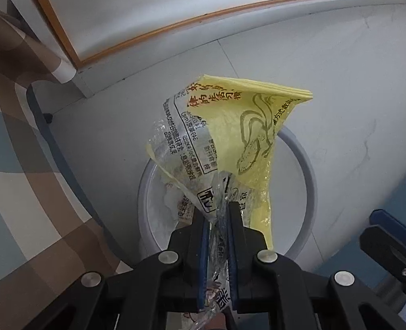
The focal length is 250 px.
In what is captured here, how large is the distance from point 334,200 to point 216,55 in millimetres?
447

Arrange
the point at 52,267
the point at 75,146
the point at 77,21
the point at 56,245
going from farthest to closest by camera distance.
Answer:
the point at 75,146 > the point at 77,21 > the point at 56,245 > the point at 52,267

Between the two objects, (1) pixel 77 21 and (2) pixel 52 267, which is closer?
(2) pixel 52 267

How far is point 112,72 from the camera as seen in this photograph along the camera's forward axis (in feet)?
1.318

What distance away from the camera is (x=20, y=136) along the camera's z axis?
196 mm

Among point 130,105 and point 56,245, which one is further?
point 130,105

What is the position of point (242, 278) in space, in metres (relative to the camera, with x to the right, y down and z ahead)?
(0.012, 0.037, 0.073)

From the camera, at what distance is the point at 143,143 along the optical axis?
47.1 centimetres

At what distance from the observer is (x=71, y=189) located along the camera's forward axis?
27.1cm

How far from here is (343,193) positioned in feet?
1.828

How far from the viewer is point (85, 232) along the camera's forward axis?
0.232m

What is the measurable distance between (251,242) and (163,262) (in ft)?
0.114

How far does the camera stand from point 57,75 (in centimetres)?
25.6

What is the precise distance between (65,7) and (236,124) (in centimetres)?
22.8

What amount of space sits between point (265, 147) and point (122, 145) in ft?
1.275

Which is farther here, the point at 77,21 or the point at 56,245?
the point at 77,21

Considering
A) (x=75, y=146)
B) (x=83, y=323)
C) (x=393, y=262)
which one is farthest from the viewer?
(x=75, y=146)

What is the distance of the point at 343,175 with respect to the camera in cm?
55.9

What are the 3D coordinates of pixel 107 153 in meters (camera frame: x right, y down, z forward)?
(-0.184, -0.020, 0.456)

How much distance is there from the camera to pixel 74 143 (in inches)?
17.35

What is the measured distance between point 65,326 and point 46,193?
18.2 centimetres

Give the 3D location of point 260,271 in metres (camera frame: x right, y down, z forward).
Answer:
(0.018, 0.035, 0.075)

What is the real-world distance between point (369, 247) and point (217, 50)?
49.1 centimetres
